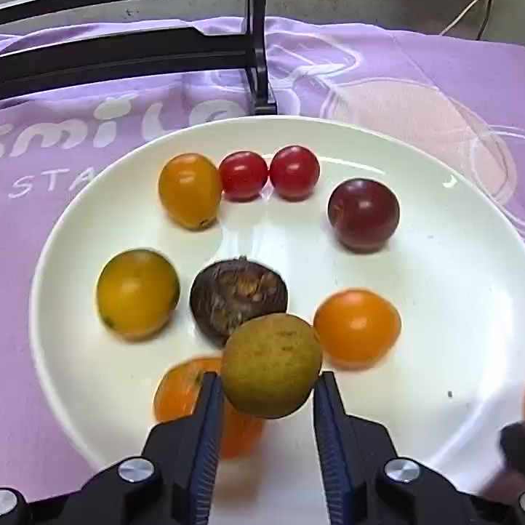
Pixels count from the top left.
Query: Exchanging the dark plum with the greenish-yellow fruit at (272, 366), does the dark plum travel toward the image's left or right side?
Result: left
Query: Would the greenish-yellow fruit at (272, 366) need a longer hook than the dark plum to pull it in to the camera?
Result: no
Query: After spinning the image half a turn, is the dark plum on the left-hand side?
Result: yes
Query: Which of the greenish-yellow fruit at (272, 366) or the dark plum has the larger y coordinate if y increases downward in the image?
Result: the greenish-yellow fruit
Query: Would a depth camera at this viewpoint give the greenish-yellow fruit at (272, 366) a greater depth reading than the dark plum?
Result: no
